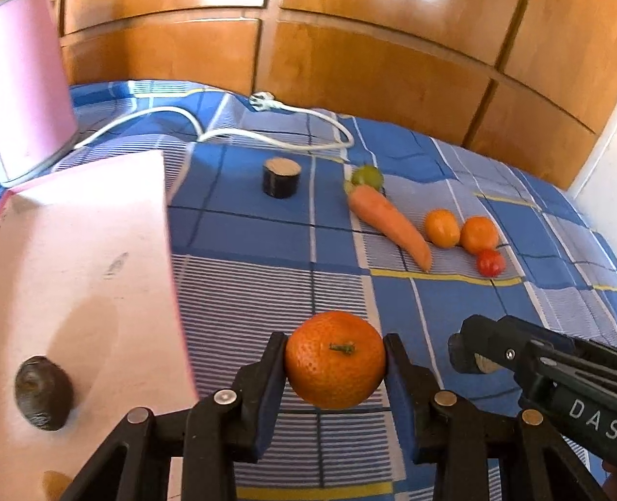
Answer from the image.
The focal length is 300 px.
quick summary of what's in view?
A black gripper holds an orange fruit over a blue checked cloth, with a carrot, some small round produce, a white cable and a pale pink-edged tray around it.
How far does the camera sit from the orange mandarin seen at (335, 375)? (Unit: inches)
3.7 inches
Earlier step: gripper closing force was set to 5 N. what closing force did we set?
5 N
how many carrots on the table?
just one
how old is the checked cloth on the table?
Can't tell the cloth's age from a photo.
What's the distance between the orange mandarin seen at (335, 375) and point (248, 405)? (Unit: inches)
1.3 inches
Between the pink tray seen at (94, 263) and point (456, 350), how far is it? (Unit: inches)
9.7 inches
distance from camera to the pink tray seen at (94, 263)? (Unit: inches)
7.1 inches
